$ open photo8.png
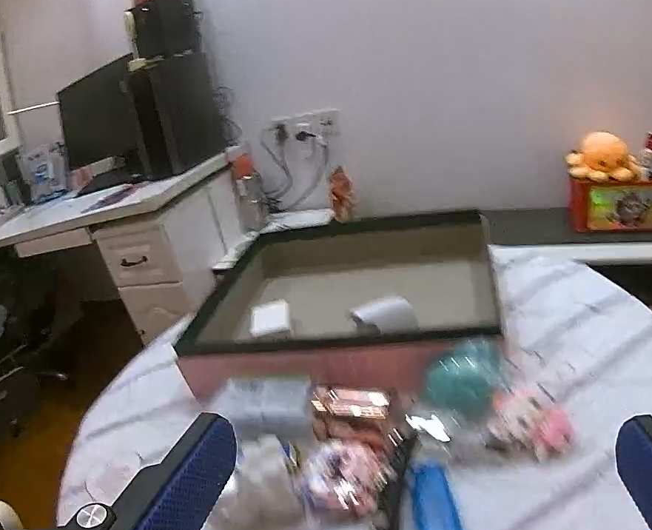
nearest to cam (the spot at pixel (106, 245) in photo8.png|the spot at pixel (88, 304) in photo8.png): The spot at pixel (106, 245) in photo8.png
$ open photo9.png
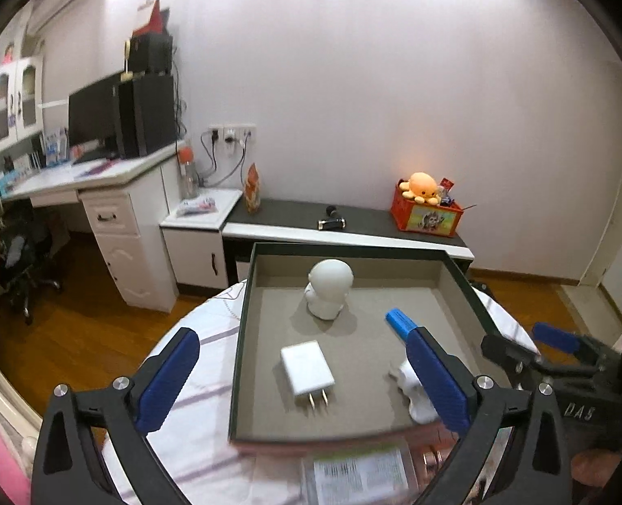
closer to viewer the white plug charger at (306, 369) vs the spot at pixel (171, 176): The white plug charger at (306, 369)
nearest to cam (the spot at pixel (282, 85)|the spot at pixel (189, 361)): The spot at pixel (189, 361)
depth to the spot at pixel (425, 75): 90 centimeters
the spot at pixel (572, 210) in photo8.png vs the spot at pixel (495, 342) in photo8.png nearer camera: The spot at pixel (495, 342) in photo8.png
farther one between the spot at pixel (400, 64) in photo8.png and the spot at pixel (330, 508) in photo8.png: The spot at pixel (400, 64) in photo8.png
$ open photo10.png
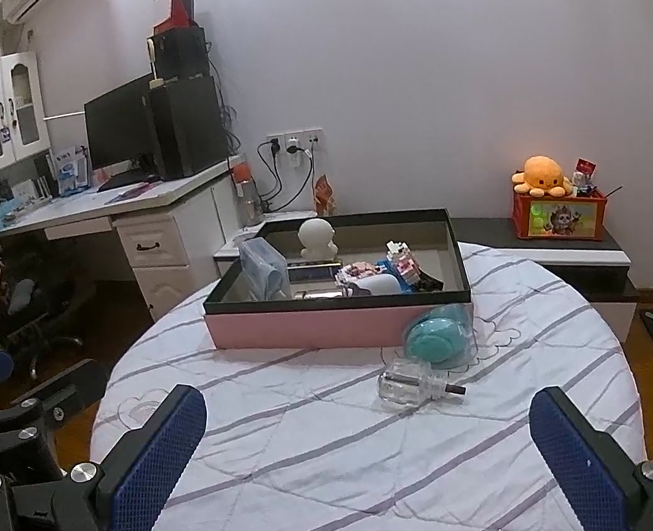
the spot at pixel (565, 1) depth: 96 centimeters
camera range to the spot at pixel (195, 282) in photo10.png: 132 centimeters
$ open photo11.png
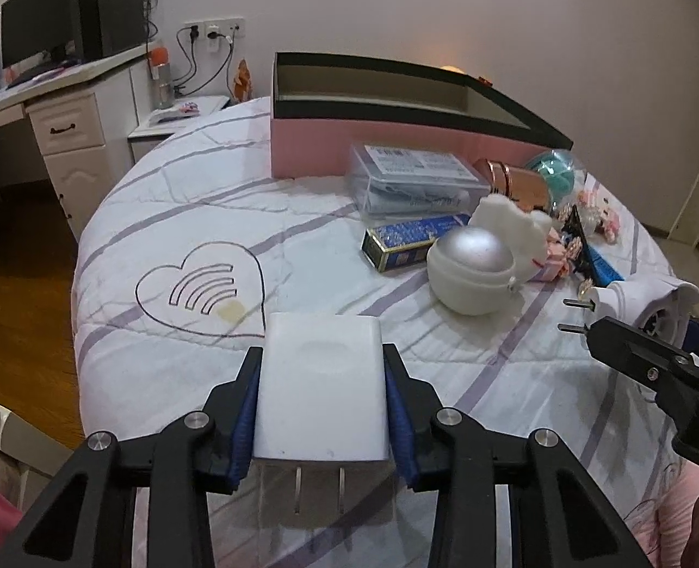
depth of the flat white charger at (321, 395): 9 centimeters
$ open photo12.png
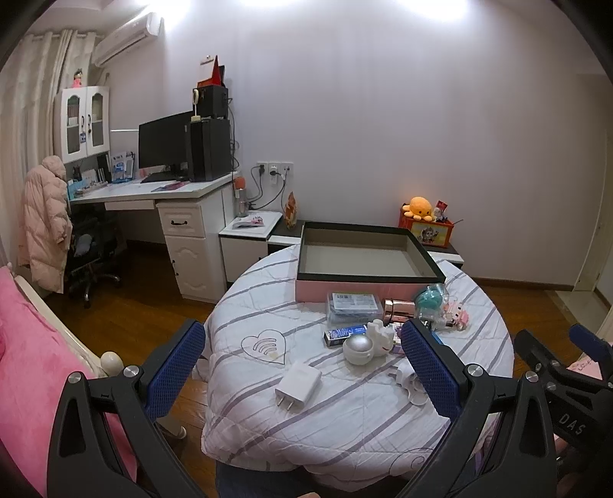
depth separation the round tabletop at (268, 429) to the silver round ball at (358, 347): 7 centimeters
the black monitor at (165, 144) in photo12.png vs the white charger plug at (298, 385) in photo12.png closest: The white charger plug
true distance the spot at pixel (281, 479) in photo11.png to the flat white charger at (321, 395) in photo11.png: 4 centimeters
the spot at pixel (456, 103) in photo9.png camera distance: 96 centimeters
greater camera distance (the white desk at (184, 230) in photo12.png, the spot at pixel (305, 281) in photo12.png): The white desk at (184, 230) in photo12.png
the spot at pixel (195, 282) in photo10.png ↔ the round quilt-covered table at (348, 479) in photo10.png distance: 118 centimeters
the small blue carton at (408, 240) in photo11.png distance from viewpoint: 18 centimeters
